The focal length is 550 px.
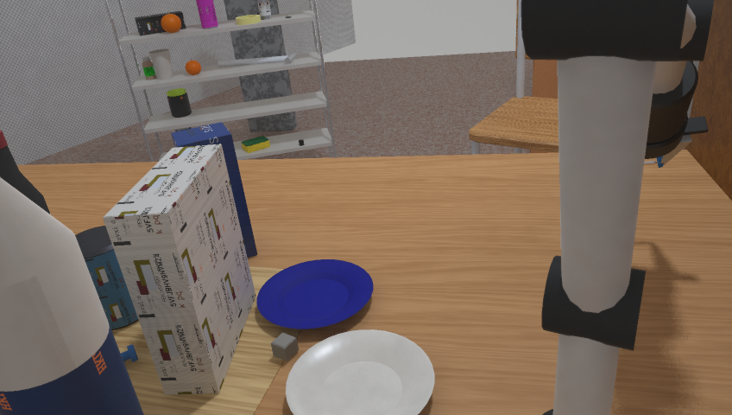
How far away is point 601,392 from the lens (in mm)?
389

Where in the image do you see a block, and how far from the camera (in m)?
(285,347), 0.588 m

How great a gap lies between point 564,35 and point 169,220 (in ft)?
1.197

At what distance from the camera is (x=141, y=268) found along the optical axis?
19.60 inches

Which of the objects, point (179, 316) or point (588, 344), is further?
point (179, 316)

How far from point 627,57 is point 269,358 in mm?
490

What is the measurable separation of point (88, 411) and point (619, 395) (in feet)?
1.475

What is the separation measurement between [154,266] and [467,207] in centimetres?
51.5

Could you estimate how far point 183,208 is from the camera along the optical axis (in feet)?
1.657

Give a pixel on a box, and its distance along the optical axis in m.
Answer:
(185, 266), 0.501 m

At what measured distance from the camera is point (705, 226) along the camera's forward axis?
2.479 feet

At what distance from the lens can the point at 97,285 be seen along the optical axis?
2.108ft

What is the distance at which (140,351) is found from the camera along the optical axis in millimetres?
635

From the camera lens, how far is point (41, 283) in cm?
35.3

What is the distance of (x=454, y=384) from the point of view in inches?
21.48

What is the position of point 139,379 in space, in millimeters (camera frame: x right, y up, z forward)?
(-242, -184, 593)

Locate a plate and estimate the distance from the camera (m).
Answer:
(314, 294), 0.695 m

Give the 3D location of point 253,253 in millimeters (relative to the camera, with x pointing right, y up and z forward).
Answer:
(-162, -67, 799)

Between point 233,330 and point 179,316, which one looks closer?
point 179,316

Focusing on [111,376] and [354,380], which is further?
[354,380]
